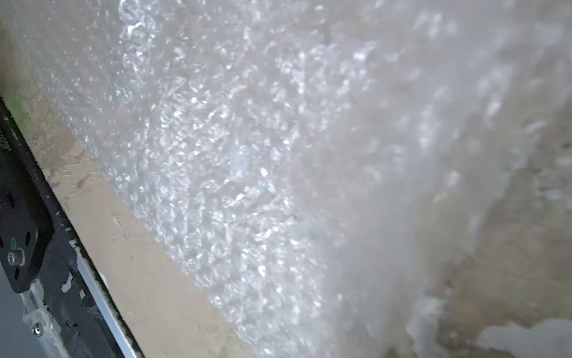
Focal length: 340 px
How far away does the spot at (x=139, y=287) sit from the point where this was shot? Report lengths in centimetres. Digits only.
18.9
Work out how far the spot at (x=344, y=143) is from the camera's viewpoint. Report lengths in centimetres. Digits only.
11.7
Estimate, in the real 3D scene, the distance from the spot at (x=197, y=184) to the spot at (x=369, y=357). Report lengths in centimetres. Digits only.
9.8
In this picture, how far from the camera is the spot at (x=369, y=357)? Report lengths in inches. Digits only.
4.4
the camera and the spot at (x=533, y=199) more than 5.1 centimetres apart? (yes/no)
yes
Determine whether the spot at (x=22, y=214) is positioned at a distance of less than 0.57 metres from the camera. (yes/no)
yes
